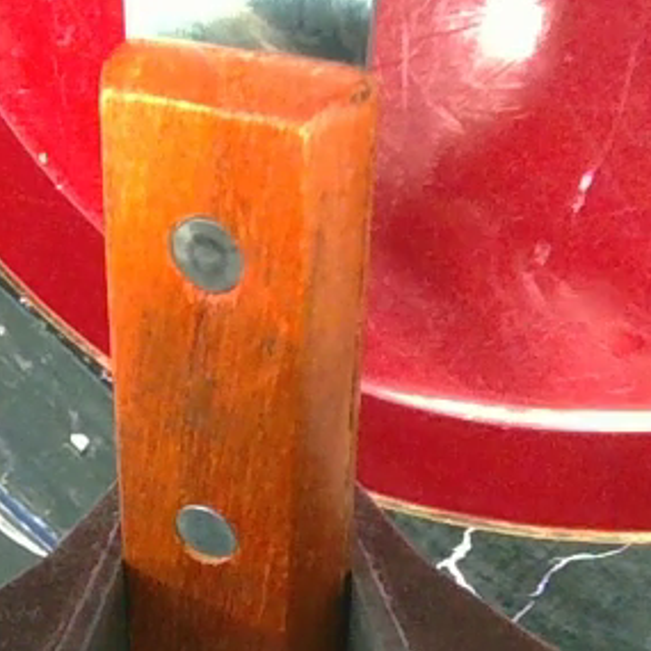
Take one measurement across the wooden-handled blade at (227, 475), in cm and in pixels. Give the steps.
Physical size ~ 2.3 cm
Opposite edges: (121, 469), (353, 484)
Apparent size = sqrt((353 - 121)**2 + (484 - 469)**2) = 232 px
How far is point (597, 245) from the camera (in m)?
0.188
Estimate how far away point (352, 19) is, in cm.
8.0
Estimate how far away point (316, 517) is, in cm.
9.5
